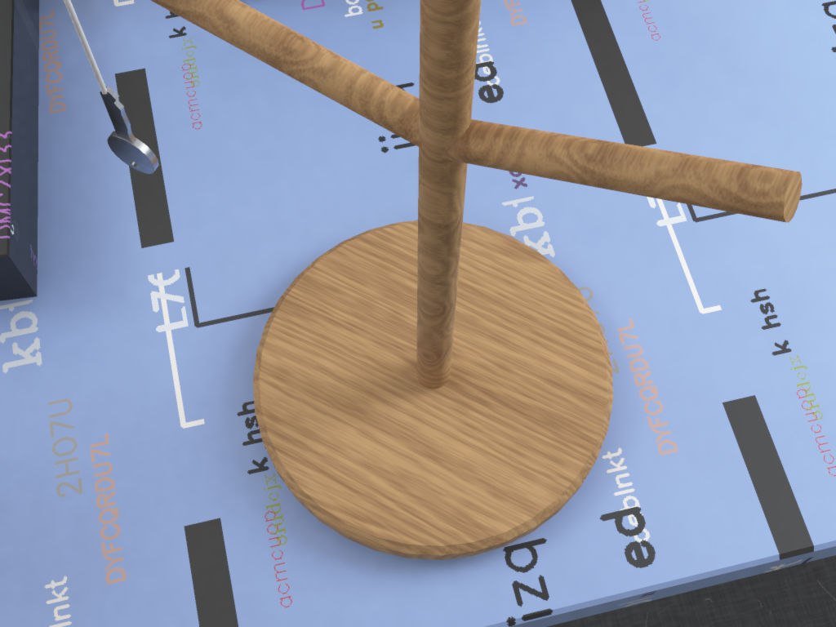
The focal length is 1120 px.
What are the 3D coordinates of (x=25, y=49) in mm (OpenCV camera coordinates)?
(-187, -126, 534)

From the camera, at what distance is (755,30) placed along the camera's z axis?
1.864 ft

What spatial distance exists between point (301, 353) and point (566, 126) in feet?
0.575

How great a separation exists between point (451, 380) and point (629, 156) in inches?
8.24

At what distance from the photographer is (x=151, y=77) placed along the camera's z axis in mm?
554

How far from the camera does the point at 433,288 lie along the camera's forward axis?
1.261 feet

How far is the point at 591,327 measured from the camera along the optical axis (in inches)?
18.99

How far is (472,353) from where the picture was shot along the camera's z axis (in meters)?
0.477

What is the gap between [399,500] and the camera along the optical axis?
1.475 ft

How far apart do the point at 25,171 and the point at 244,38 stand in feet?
0.774

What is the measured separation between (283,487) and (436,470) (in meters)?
0.065

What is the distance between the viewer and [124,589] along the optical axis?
0.448m

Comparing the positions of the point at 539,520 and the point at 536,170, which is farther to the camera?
the point at 539,520

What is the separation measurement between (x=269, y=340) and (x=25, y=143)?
0.495 ft

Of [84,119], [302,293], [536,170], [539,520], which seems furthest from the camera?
[84,119]

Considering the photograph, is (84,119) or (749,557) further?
(84,119)

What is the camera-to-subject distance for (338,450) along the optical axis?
0.458 metres

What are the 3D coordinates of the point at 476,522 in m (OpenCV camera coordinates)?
(0.023, 0.083, 0.446)

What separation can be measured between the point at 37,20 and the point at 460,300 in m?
0.266

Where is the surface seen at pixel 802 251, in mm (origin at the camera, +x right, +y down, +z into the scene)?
(177, -29, 515)

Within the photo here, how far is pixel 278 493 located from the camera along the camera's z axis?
1.526ft

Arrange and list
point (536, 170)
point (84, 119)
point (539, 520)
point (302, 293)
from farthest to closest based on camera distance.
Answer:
1. point (84, 119)
2. point (302, 293)
3. point (539, 520)
4. point (536, 170)

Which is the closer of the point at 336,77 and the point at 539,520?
the point at 336,77
